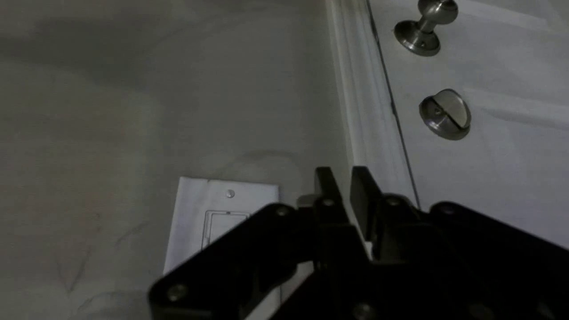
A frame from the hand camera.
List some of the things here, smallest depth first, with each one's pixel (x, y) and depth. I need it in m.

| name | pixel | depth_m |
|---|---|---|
| white light switch | [205, 210] | 0.252 |
| white door | [105, 105] | 0.284 |
| silver deadbolt lock | [445, 113] | 0.377 |
| silver door knob | [419, 37] | 0.449 |
| white door | [508, 60] | 0.507 |

